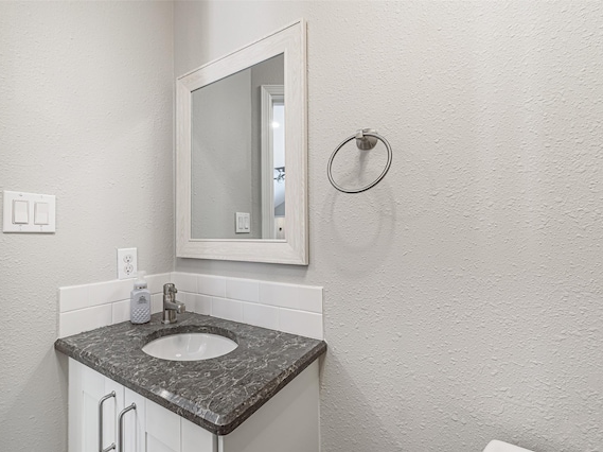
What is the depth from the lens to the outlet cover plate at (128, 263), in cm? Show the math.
Opposite edges: (126, 247), (127, 278)
Physical size parallel to the image plane ≈ 12.0 cm
Size in pixels = √((127 - 126)² + (278 - 247)²) = 31 px
Focal length ≈ 300 px
Distance = focal length × physical size / size in pixels = 300 × 12.0 / 31 = 116.1 cm
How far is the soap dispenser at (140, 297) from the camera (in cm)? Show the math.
Opposite edges: (140, 271), (140, 324)
Physical size parallel to the image plane ≈ 20.1 cm
Size in pixels = 324 - 271 = 53 px
Distance = focal length × physical size / size in pixels = 300 × 20.1 / 53 = 113.8 cm
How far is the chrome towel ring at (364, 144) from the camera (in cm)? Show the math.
Opposite edges: (327, 162), (392, 162)
Physical size parallel to the image plane ≈ 18.3 cm
Size in pixels = 392 - 327 = 65 px
Distance = focal length × physical size / size in pixels = 300 × 18.3 / 65 = 84.5 cm
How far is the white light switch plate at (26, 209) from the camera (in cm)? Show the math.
Opposite edges: (2, 211), (56, 211)
Physical size parallel to the image plane ≈ 16.6 cm
Size in pixels = 56 - 2 = 54 px
Distance = focal length × physical size / size in pixels = 300 × 16.6 / 54 = 92.2 cm
